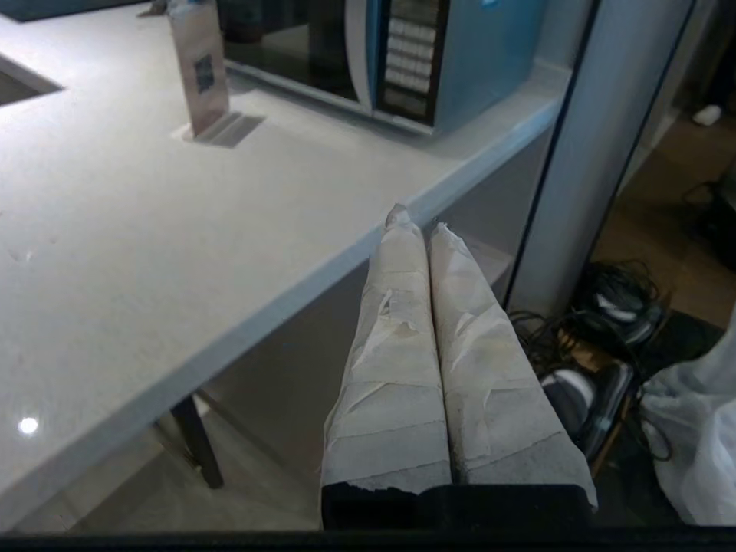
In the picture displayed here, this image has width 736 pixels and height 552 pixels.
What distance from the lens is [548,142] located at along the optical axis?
3.238ft

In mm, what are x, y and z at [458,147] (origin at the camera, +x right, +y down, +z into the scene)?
(135, -192, 741)

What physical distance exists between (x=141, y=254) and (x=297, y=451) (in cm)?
81.6

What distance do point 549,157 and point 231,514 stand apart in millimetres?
1066

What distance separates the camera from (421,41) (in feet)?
2.07

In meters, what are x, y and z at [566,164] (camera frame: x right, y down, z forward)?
(0.407, -0.229, 1.005)

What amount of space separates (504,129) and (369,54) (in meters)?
0.27

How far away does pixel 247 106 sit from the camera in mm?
773

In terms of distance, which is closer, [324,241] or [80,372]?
[80,372]

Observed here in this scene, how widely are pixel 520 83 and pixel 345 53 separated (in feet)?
1.29

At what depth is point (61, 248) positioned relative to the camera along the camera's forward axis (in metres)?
0.50

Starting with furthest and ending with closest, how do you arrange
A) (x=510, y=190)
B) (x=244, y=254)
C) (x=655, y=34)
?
1. (x=510, y=190)
2. (x=655, y=34)
3. (x=244, y=254)

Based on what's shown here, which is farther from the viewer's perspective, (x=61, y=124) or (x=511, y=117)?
(x=511, y=117)

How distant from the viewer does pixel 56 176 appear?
0.59m

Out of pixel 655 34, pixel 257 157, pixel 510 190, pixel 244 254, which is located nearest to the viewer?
pixel 244 254

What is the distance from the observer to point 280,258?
1.705ft

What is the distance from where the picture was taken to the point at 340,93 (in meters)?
0.76

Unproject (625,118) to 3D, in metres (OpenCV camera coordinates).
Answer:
(0.484, -0.296, 0.916)

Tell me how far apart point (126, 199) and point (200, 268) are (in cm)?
15.3

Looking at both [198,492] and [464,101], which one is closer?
[464,101]

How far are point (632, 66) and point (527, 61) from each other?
182mm

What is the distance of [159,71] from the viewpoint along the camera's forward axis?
835mm

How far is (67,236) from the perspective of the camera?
1.675ft
